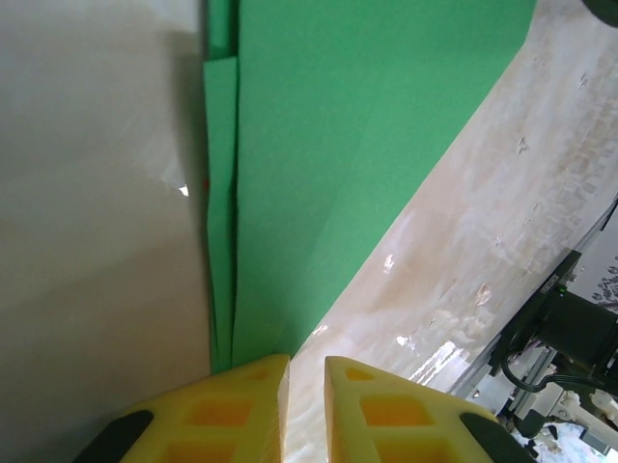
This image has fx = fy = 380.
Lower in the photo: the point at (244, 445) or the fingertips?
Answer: In the photo, the point at (244, 445) appears lower than the fingertips.
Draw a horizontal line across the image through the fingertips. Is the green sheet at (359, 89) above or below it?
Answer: The green sheet at (359, 89) appears above the fingertips in the image.
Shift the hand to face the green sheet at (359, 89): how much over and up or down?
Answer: Move 0.9 cm right and 6.6 cm up to align with the green sheet at (359, 89).
